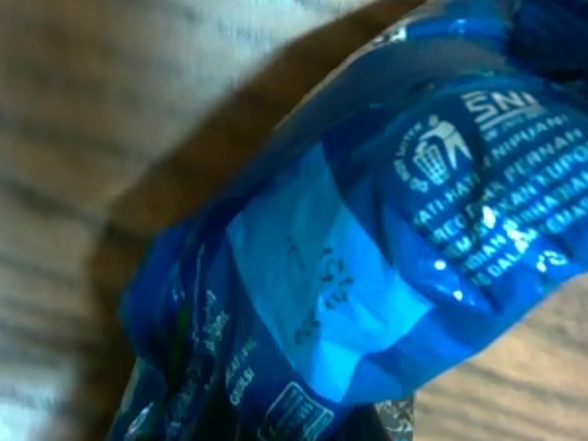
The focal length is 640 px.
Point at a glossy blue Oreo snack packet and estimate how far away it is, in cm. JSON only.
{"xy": [455, 178], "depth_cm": 6.7}
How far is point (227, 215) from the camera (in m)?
0.08
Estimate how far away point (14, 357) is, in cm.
10.0
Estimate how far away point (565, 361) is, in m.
0.13
